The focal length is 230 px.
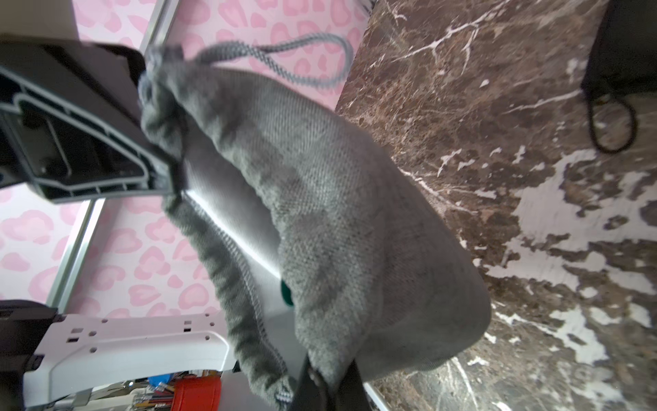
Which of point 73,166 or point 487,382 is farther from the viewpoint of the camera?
point 487,382

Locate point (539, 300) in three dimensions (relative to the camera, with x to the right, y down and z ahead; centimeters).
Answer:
(19.9, 8.2, 21.3)

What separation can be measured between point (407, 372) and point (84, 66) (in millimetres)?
374

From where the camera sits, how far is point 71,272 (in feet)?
1.47

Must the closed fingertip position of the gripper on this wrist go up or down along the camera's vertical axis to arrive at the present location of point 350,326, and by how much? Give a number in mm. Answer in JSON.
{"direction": "up", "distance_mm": 19}

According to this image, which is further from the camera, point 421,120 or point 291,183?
point 421,120

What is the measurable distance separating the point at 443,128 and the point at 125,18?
0.61 m

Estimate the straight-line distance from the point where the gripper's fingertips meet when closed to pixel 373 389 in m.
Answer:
0.29

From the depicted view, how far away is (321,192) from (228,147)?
3.5 cm

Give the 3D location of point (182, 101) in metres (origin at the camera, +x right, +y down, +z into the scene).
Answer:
(-0.048, -0.033, 0.077)

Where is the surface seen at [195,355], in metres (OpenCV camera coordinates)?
(-0.166, 0.178, 0.293)

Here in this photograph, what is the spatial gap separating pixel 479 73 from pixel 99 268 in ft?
2.58

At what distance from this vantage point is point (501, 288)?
23.7cm

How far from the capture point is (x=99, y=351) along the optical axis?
0.24 metres

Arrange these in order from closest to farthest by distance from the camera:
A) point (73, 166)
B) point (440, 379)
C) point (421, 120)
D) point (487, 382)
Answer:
point (73, 166), point (487, 382), point (440, 379), point (421, 120)

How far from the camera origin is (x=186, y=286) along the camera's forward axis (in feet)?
1.97

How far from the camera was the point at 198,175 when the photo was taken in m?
0.10

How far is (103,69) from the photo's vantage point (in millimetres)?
110

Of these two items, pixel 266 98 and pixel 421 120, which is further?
pixel 421 120

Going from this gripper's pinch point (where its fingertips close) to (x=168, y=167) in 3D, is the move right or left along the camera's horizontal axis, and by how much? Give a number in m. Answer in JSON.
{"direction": "left", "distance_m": 0.067}

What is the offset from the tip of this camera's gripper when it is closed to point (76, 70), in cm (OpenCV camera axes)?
(-11.5, -10.8, 0.9)

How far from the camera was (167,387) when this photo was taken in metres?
0.58

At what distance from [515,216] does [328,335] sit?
0.27 m

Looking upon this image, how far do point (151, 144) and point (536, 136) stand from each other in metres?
0.34

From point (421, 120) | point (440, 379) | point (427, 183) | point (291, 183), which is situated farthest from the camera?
point (421, 120)

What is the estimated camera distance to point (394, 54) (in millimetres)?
483

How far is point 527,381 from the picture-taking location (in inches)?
8.06
